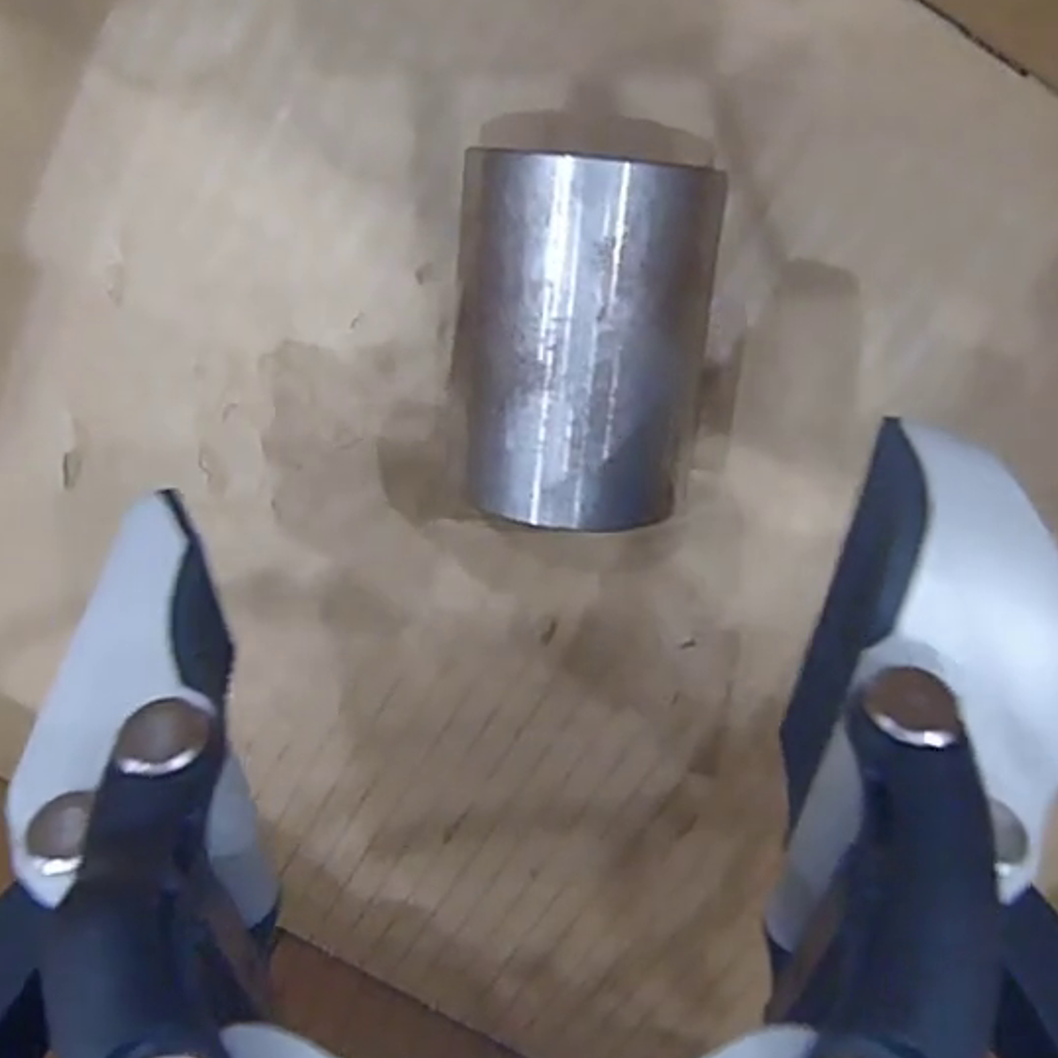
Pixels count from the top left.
Would you mind estimating how wide the smooth dull metal cylinder is? Report lengths in cm.

3.8 cm, roughly.

how far away is the smooth dull metal cylinder from the camera in this shot
Report lengths in cm.

13.2 cm, roughly.

Measure the smooth dull metal cylinder for me, longest side. Report lengths in cm.

Maybe 6.7 cm.

